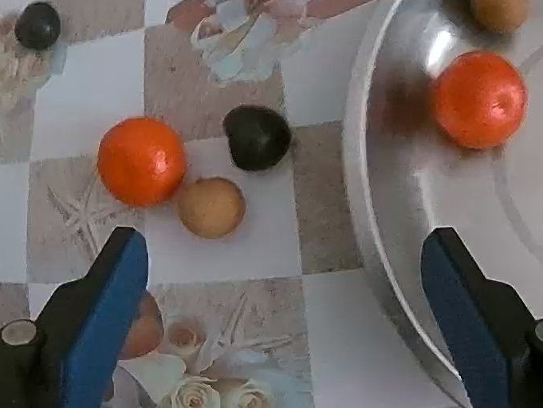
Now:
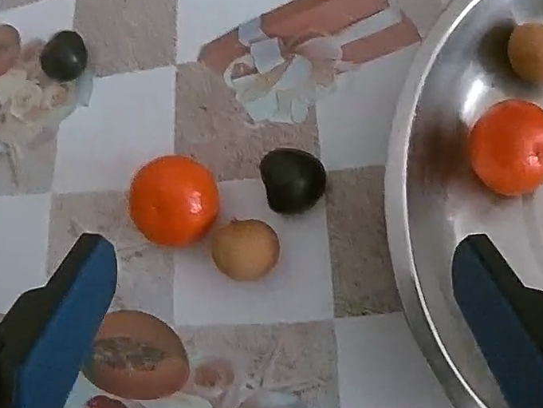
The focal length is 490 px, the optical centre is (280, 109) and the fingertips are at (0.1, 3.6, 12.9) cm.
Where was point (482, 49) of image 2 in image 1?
[446, 0]
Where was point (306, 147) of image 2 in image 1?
[270, 104]
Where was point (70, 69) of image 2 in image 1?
[44, 39]
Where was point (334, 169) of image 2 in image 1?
[299, 126]
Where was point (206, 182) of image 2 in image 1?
[172, 142]
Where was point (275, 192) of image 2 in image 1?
[239, 149]
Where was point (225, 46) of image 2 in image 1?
[192, 8]
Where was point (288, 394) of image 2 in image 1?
[258, 351]
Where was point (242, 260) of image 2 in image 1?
[208, 218]
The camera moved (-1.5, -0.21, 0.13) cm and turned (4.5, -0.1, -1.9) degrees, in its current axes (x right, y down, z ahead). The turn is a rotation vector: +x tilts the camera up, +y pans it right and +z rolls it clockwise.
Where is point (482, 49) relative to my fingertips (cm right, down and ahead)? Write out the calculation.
Match in image 1: (446, 0)
Lens distortion: too large to triangulate
Depth by eye ≈ 20.0 cm
Right of the camera ≈ 8.8 cm
Down from the camera ≈ -2.6 cm
Offset = (right, down, depth) - fingertips = (8.8, -2.6, 20.0) - (0.1, 3.6, 12.9) = (8.7, -6.2, 7.1) cm
Between the fingers? no
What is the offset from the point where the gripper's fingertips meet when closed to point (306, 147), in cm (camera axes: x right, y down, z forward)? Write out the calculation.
Match in image 1: (270, 104)
Lens distortion: small
Corrected for the turn = (270, 104) rotated by (-4.5, 0.1, 1.9) degrees = (270, 142)
Shift in x = 270 - 306 = -36 px
Pixels from centre = 270 - 280 = -10 px
Depth = (focal length × move right - pixels from centre × move ahead) / shift = (490 × (-1.5) - (-10) × 0.13) / (-36) = (-735 - (-1.3)) / (-36) = -733.7 / (-36) = 20.4 cm
Right of the camera = (x - centre x) × depth / focal length = (306 - 280) × 20.4 / 490 = 1.1 cm
Down from the camera = (y - centre y) × depth / focal length = (147 - 109) × 20.4 / 490 = 1.6 cm
Offset = (right, down, depth) - fingertips = (1.1, 1.6, 20.4) - (0.1, 3.6, 12.9) = (1.0, -2.0, 7.5) cm
Between the fingers? no
